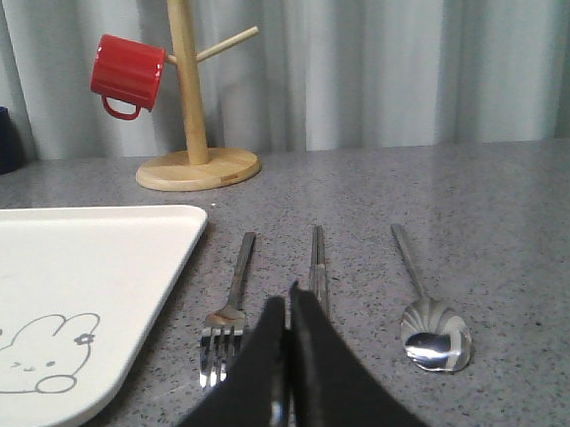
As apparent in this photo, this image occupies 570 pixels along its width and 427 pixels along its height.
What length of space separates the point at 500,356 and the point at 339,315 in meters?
0.09

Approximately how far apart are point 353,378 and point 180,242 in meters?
0.34

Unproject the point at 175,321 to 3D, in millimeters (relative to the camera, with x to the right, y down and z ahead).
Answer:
(-68, 67, 306)

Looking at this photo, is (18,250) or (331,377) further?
(18,250)

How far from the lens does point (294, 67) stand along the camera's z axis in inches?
25.16

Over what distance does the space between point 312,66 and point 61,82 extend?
1.140 ft

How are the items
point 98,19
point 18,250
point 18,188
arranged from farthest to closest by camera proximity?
point 98,19
point 18,188
point 18,250

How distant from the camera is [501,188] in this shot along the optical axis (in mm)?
493

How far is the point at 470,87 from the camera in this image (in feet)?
2.12

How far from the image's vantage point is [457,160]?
58.9 centimetres

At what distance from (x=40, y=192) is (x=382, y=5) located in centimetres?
46.9

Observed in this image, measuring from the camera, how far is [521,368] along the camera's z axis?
0.829 ft

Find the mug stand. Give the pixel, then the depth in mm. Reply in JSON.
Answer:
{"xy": [195, 120], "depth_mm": 569}

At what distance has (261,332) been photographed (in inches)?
3.71

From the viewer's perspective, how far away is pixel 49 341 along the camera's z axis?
0.29 metres

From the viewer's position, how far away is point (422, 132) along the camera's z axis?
661mm

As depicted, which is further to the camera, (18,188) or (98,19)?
(98,19)

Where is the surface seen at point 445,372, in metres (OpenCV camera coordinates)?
(0.082, 0.081, 0.253)
